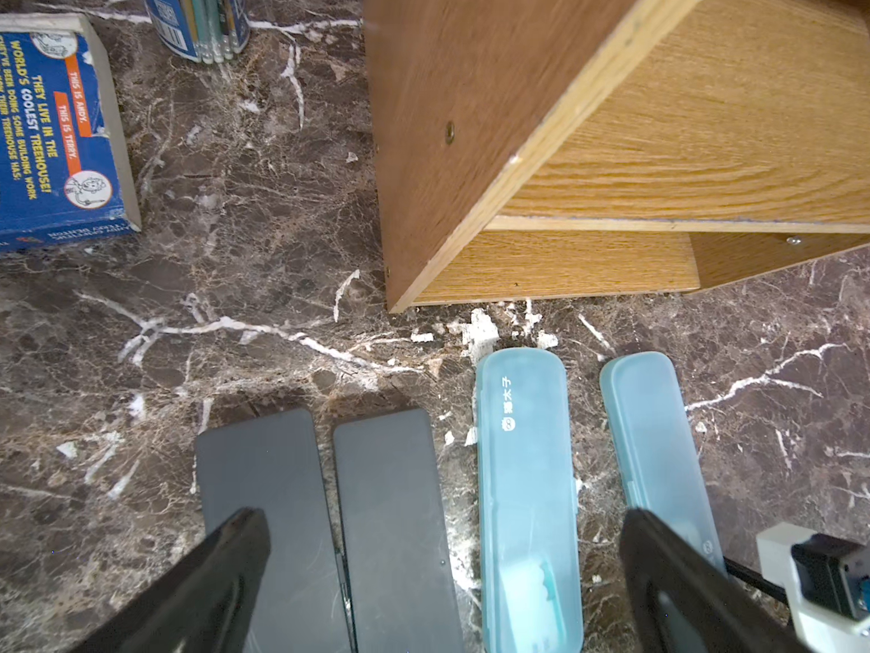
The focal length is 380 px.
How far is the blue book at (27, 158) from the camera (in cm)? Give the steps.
True size ≈ 13.1 cm
Edge pixels: (26, 14), (28, 246)
Apparent size = √((28 - 26)² + (246 - 14)²) = 232 px
Depth = focal length · true size / apparent size = 380 · 13.1 / 232 = 21.5 cm
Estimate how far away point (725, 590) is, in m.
0.068
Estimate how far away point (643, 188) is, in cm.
16.5
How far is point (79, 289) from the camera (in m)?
0.241
